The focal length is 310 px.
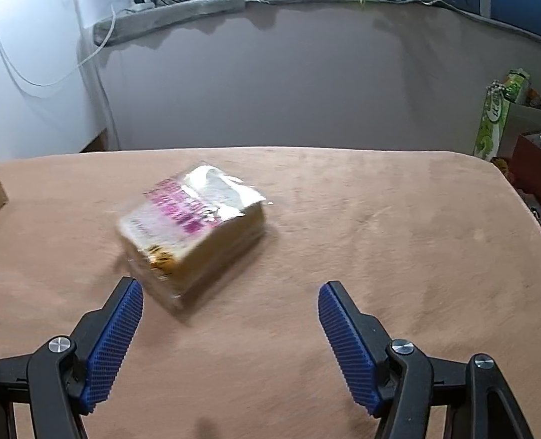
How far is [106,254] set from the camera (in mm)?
237

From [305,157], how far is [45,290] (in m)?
0.296

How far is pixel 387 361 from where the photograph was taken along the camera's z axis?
74 mm

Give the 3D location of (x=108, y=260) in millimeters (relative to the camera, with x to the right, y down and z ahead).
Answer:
(-135, 36, 232)

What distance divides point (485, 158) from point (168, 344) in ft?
2.894

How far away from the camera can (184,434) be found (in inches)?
5.20

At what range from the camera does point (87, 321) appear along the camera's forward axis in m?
0.079

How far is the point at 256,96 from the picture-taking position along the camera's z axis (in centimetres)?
71.6

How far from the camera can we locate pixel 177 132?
31.37 inches

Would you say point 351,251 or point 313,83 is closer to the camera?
point 351,251

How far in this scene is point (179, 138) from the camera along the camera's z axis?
0.808 m

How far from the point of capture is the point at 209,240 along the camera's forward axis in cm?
21.1

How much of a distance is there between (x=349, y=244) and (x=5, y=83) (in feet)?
2.212

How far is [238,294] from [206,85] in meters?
0.644

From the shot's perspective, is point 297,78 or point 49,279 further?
point 297,78

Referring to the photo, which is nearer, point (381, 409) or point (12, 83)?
point (381, 409)

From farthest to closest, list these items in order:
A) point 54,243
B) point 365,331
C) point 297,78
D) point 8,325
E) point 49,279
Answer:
point 297,78 > point 54,243 > point 49,279 > point 8,325 > point 365,331

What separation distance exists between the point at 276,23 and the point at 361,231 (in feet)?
1.885

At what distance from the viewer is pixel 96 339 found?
0.071 m

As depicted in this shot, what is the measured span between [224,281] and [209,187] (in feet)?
0.264

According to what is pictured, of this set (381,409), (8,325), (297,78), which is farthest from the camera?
(297,78)

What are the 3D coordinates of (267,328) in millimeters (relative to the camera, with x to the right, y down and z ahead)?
(-1, 69, 188)

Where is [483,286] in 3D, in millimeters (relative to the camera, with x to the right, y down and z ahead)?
(168, 53, 195)
